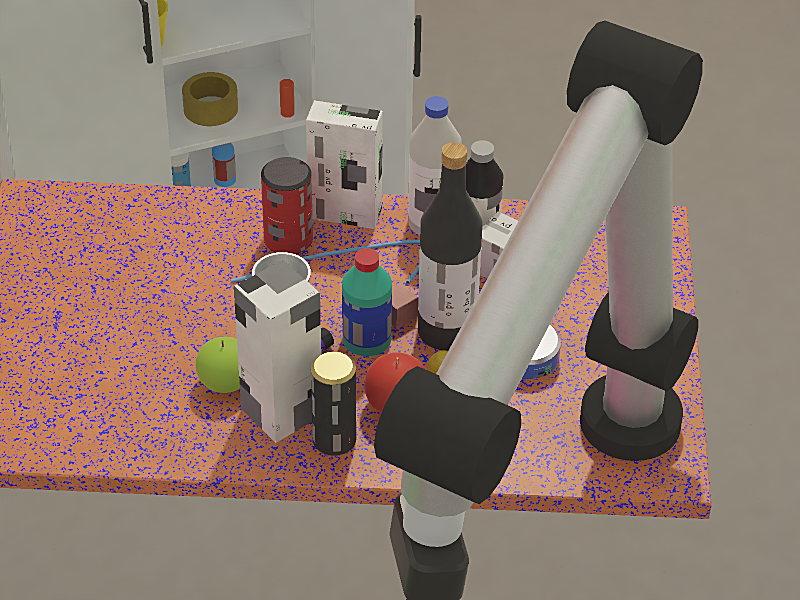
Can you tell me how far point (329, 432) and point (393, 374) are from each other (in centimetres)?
10.7

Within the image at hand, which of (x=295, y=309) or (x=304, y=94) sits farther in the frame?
(x=304, y=94)

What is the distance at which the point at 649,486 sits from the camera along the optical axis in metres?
2.42

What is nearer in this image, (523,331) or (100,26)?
(523,331)

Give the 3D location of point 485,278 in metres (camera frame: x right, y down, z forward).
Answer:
(0.113, -0.028, 2.676)

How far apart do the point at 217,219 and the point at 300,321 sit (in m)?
0.44

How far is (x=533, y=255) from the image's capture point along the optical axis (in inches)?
74.15

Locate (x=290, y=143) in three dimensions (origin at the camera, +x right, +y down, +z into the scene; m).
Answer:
(-0.219, -0.313, 4.059)

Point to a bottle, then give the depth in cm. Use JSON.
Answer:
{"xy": [448, 254], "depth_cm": 246.3}

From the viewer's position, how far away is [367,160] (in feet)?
8.72

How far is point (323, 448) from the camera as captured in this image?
244.1 centimetres

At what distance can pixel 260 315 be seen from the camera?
7.649 feet

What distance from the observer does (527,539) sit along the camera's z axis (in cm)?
340.7

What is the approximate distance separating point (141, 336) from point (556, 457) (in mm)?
557

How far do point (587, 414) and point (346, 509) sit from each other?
1064mm

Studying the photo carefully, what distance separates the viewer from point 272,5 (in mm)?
3739

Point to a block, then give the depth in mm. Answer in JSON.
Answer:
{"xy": [403, 305], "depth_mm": 2587}

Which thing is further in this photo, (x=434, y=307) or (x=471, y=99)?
(x=471, y=99)

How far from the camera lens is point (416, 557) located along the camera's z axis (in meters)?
1.90
